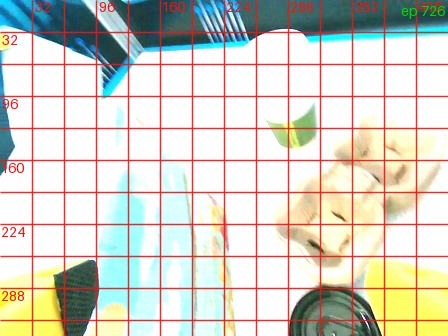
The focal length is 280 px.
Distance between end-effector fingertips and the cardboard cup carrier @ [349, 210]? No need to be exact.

255 millimeters.

